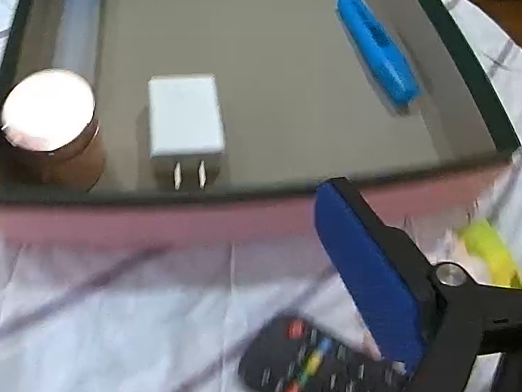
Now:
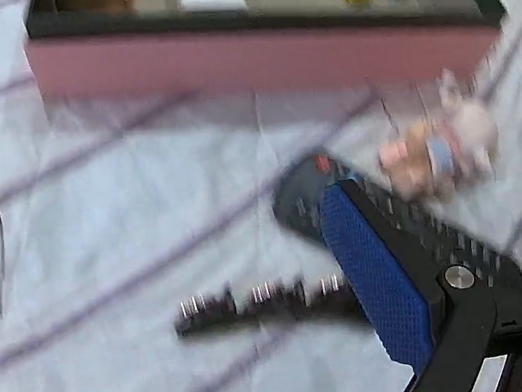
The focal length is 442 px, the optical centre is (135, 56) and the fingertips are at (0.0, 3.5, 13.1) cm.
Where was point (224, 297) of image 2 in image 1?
out of view
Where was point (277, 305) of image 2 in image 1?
out of view
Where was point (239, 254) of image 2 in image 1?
out of view
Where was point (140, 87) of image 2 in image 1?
[105, 244]
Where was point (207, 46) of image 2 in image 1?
[177, 216]
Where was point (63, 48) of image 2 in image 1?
[19, 214]
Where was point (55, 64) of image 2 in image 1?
[12, 226]
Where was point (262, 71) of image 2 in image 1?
[240, 229]
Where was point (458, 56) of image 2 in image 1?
[462, 192]
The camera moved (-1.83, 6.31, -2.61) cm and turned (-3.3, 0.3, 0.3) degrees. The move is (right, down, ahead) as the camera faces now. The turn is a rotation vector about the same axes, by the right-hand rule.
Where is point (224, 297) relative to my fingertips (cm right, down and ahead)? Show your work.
In image 1: out of view, so can't triangulate
Depth: about 16.0 cm
Right of the camera: about 3.7 cm
Down from the camera: about 9.9 cm
From the fingertips = (right, down, depth) - fingertips = (3.7, 9.9, 16.0) - (0.0, 3.5, 13.1) = (3.7, 6.4, 2.9) cm
If I closed now, would that point be between the fingertips? no
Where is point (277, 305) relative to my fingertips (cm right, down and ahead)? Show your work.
In image 1: out of view, so can't triangulate
Depth: about 15.5 cm
Right of the camera: about 5.9 cm
Down from the camera: about 10.3 cm
From the fingertips = (right, down, depth) - fingertips = (5.9, 10.3, 15.5) - (0.0, 3.5, 13.1) = (5.9, 6.8, 2.4) cm
If I closed now, would that point be between the fingertips? no
